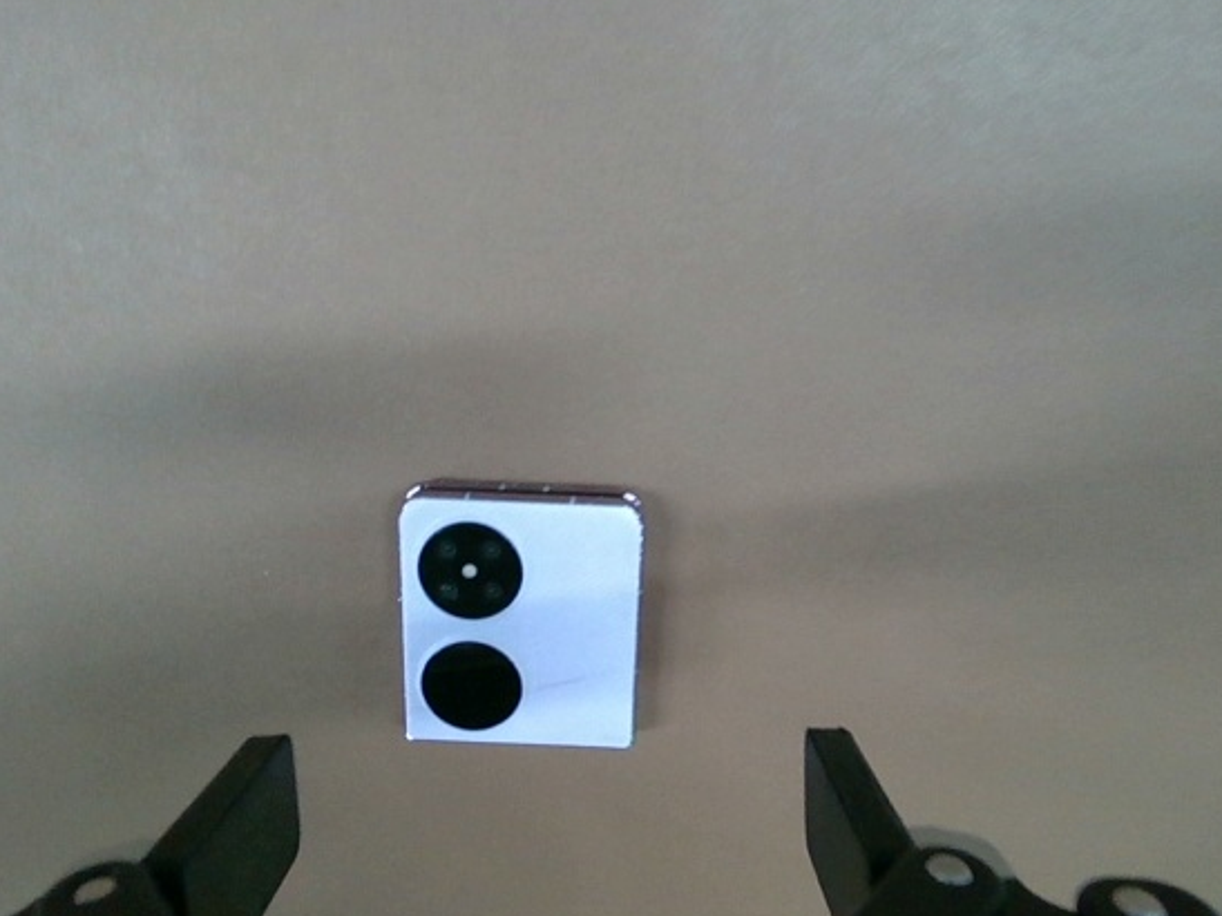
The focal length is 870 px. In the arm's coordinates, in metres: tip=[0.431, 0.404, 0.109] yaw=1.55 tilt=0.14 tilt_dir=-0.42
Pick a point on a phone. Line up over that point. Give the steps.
Phone: pixel (521, 575)
Going straight down, the gripper lands at: (585, 560)
Gap right in the picture ≈ -0.019 m
Gap up in the picture ≈ -0.004 m
Picture right, in the arm's axes = (cos(yaw), sin(yaw)) = (cos(1.55), sin(1.55)) = (0.021, 1.000)
Picture up, in the arm's axes = (-sin(yaw), cos(yaw)) = (-1.000, 0.021)
Move = gap right × picture right + gap up × picture up = -0.019 × (0.021, 1.000) + (-0.004) × (-1.000, 0.021) = (0.004, -0.019) m
Target = tip + move = (0.431, 0.404) + (0.004, -0.019) = (0.435, 0.385) m
Length of the move = √(0.004² + (-0.019)²) = 0.019 m
Lined up before the move (within 0.02 m)? 0.019 < 0.02, so yes
